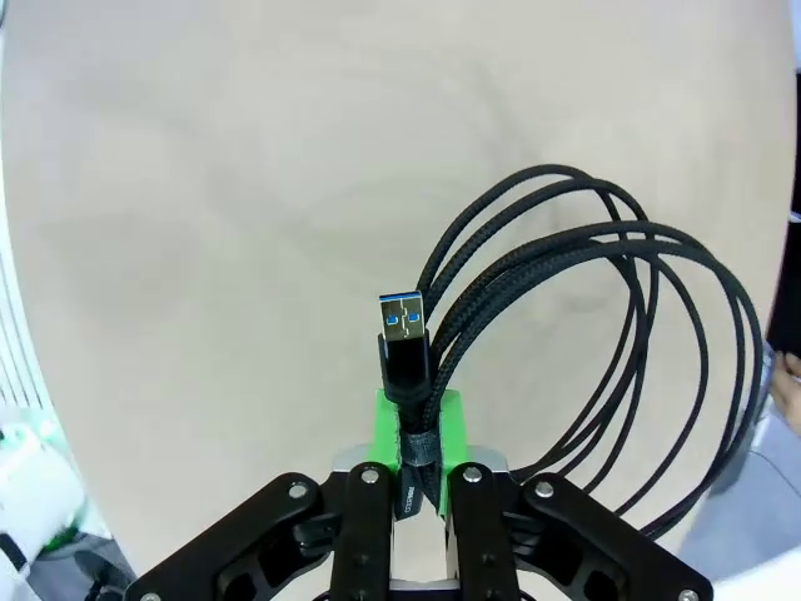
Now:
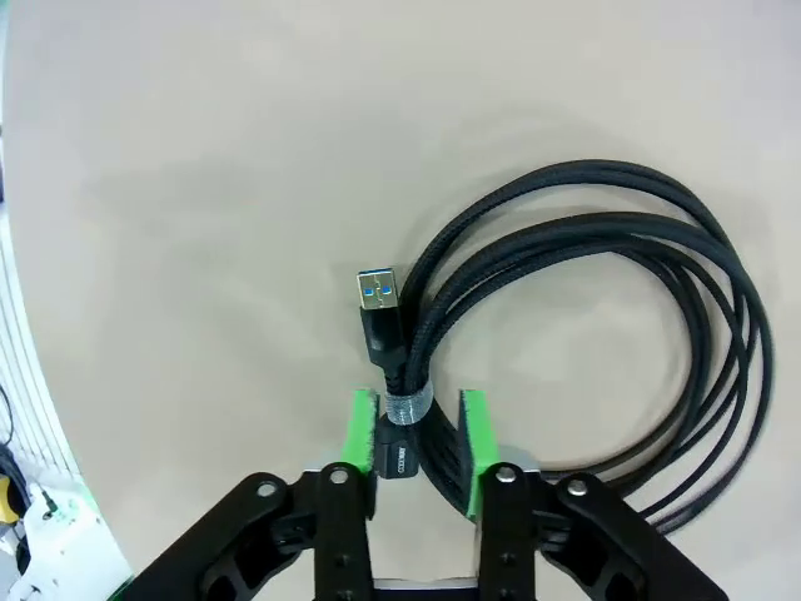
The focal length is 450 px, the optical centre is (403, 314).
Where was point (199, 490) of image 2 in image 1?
[126, 290]
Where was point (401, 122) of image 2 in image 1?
out of view
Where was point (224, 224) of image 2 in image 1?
[164, 53]
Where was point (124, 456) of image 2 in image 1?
[67, 277]
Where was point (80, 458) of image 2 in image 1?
[29, 300]
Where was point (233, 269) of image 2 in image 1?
[167, 82]
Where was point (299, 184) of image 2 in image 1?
[213, 20]
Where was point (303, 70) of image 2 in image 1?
out of view
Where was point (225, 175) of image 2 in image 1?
[168, 23]
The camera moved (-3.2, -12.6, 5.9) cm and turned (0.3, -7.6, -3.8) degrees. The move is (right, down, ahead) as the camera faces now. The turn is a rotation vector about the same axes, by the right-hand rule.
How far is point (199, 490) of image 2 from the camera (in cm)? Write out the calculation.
Same point in image 1: (126, 290)
Lens distortion: too large to triangulate
Depth by eye: about 22.6 cm
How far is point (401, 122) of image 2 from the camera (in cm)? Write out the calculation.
Same point in image 1: out of view, so can't triangulate
Depth by eye: about 14.4 cm
